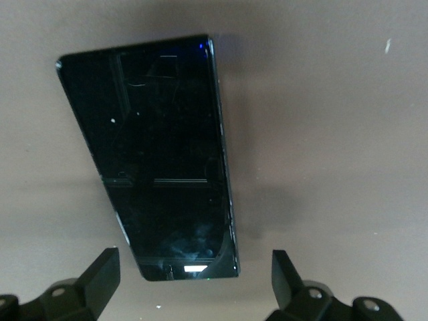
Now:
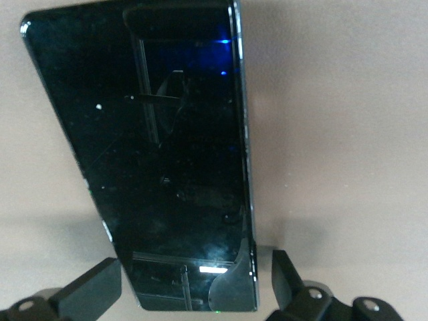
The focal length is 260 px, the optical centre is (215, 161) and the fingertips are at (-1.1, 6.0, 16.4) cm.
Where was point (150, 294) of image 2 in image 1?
[153, 264]
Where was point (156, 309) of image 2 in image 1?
[156, 279]
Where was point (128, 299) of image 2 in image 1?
[135, 272]
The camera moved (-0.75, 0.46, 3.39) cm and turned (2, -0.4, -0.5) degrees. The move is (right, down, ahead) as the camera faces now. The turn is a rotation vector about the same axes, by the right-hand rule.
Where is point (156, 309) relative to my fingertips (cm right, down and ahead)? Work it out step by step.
Same point in image 1: (156, 279)
Lens distortion: small
Without the rotation = (156, 279) rotated by (-2, 0.4, 0.5) degrees = (156, 289)
Disparity in y = 289 - 309 = -20 px
Pixels from centre = 289 - 161 = 128 px
Depth = (focal length · move down - pixels from centre · move ahead) / disparity = (260 · 0.46 - 128 · 3.39) / (-20) = (119.6 - 433.92) / (-20) = -314.32 / (-20) = 15.7 cm
Right of the camera = (x - centre x) · depth / focal length = (156 - 215) · 15.7 / 260 = -3.6 cm
Down from the camera = (y - centre y) · depth / focal length = (309 - 161) · 15.7 / 260 = 8.9 cm
From the fingertips = (right, down, depth) - fingertips = (-3.6, 8.9, 15.7) - (-1.1, 6.0, 16.4) = (-2.5, 2.9, -0.7) cm
Between the fingers? no
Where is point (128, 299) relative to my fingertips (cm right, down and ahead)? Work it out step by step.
Same point in image 1: (135, 272)
Lens distortion: small
Without the rotation = (135, 272) rotated by (-2, 0.4, 0.5) degrees = (135, 282)
Disparity in y = 282 - 299 = -17 px
Pixels from centre = 282 - 161 = 121 px
Depth = (focal length · move down - pixels from centre · move ahead) / disparity = (260 · 0.46 - 121 · 3.39) / (-17) = (119.6 - 410.19) / (-17) = -290.59 / (-17) = 17.1 cm
Right of the camera = (x - centre x) · depth / focal length = (128 - 215) · 17.1 / 260 = -5.7 cm
Down from the camera = (y - centre y) · depth / focal length = (299 - 161) · 17.1 / 260 = 9.1 cm
From the fingertips = (right, down, depth) - fingertips = (-5.7, 9.1, 17.1) - (-1.1, 6.0, 16.4) = (-4.6, 3.1, 0.7) cm
Between the fingers? no
